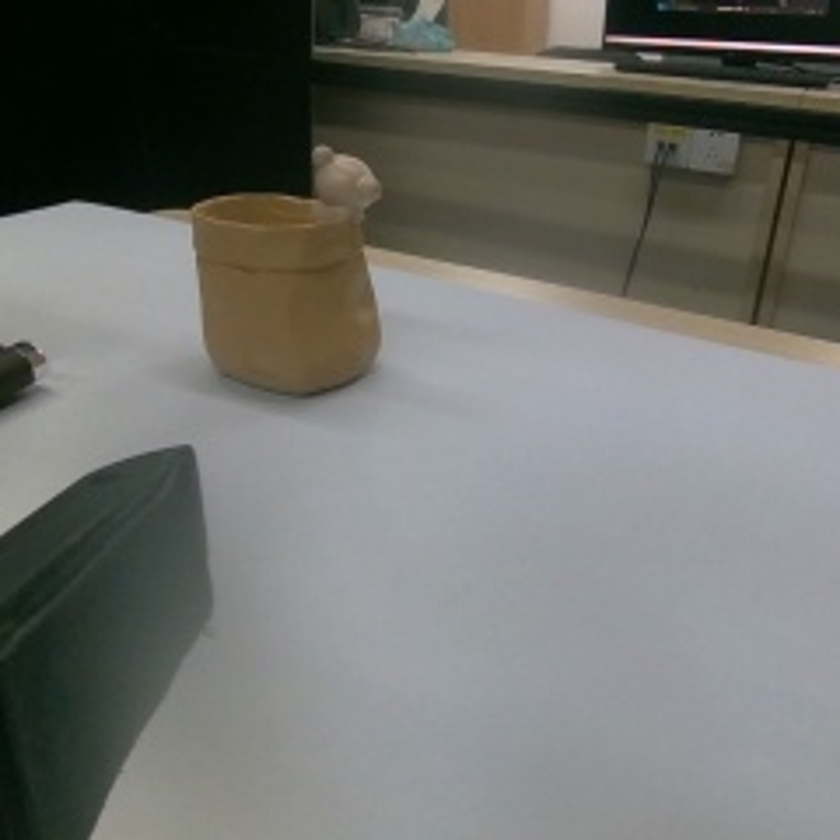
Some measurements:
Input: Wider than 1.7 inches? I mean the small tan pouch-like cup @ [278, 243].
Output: yes
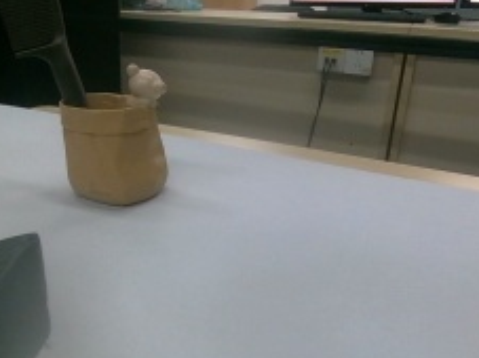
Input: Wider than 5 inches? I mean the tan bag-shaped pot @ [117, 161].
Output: no
